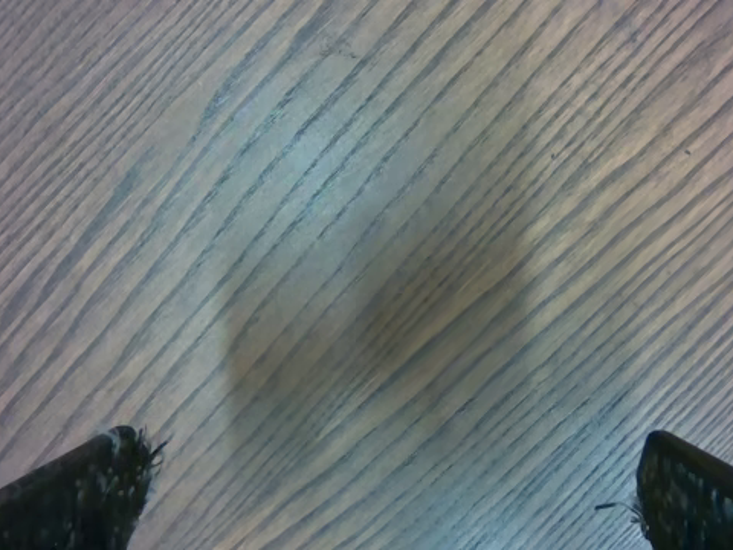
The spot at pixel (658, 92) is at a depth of 18 cm.
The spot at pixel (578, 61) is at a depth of 18 cm.
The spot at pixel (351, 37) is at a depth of 18 cm.
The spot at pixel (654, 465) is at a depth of 9 cm.
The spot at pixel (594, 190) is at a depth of 18 cm.
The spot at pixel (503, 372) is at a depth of 19 cm.
